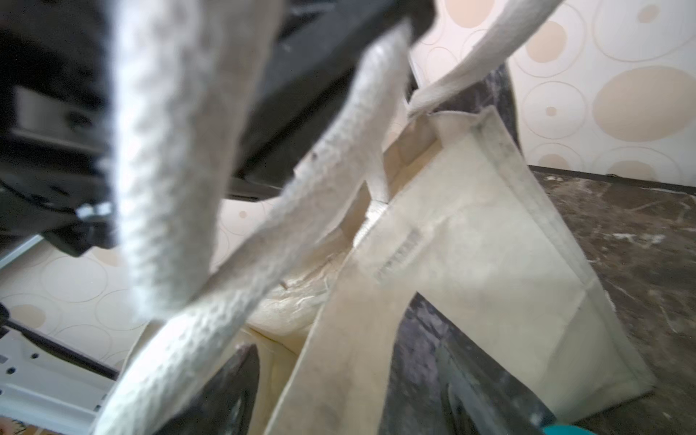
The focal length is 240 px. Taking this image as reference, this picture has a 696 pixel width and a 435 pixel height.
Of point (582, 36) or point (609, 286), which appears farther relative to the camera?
point (582, 36)

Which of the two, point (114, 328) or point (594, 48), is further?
point (114, 328)

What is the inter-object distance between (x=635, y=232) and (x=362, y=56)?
46.5 centimetres

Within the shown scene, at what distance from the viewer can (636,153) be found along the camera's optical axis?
1.235 ft

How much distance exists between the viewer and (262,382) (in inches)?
9.76

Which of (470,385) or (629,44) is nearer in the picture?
(470,385)

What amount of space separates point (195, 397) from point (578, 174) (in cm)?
59.9

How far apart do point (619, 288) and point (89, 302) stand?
0.931 m

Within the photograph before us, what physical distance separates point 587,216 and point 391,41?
47.4 cm

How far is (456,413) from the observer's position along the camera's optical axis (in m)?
0.078

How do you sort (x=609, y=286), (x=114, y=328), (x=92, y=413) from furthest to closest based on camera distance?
1. (x=114, y=328)
2. (x=609, y=286)
3. (x=92, y=413)

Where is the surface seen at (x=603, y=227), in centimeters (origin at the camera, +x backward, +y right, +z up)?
(-34.8, 36.7, -1.6)

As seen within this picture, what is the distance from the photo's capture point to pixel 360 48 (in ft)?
0.201

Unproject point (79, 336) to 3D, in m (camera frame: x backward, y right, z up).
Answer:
(-0.542, -0.599, -0.253)

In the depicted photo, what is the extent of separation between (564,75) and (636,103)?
0.100 metres

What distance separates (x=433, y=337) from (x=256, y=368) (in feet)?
0.291

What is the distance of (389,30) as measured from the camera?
61mm

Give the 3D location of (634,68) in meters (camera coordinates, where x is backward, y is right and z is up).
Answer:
(-0.327, 0.386, 0.186)

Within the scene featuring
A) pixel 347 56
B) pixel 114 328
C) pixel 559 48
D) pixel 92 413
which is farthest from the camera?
pixel 114 328

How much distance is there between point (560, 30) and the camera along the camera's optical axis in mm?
365

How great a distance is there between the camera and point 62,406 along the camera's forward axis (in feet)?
0.825

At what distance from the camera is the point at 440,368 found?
0.088m

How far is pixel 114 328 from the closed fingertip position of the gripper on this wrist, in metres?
0.741

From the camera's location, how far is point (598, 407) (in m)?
0.231

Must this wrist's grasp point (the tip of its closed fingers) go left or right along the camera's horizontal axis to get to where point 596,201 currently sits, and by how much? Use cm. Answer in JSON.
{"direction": "right", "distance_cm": 39.1}

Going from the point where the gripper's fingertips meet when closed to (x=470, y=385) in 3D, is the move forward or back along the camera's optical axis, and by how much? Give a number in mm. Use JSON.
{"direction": "back", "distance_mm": 26}

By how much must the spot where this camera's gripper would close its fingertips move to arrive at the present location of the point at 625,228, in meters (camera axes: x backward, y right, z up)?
(-0.239, 0.383, 0.034)
